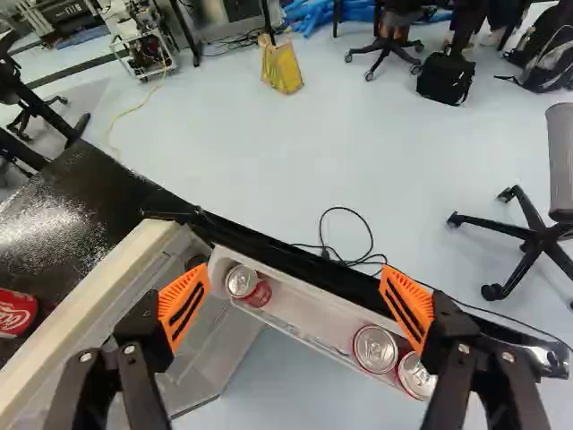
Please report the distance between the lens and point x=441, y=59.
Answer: 144.8 cm
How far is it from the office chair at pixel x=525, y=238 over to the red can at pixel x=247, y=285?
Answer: 123.3 cm
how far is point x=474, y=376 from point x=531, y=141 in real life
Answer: 196.3 cm
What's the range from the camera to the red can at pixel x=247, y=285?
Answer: 34.0 cm
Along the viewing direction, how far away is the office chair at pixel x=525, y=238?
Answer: 91.6 cm
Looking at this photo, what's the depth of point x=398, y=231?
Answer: 113.6 cm
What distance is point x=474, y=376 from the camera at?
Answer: 10.1 cm
